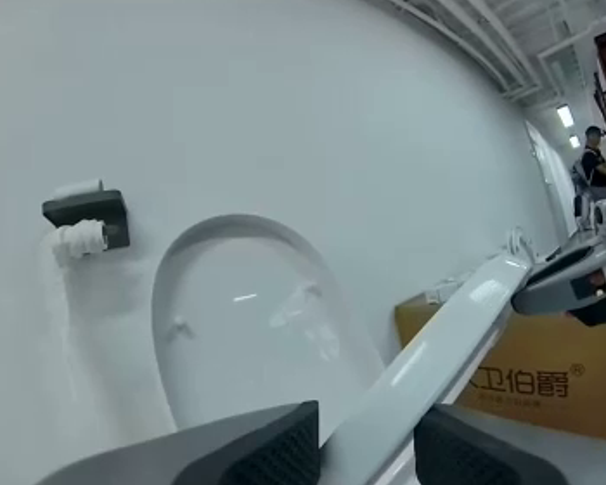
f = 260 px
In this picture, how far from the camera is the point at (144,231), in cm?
47.2 cm

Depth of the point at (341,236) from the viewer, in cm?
66.8 cm

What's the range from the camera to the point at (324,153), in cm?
71.1 cm

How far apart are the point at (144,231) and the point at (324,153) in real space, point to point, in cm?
47.3 cm

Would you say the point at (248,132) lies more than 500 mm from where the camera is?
yes

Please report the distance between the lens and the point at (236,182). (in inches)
22.9 in

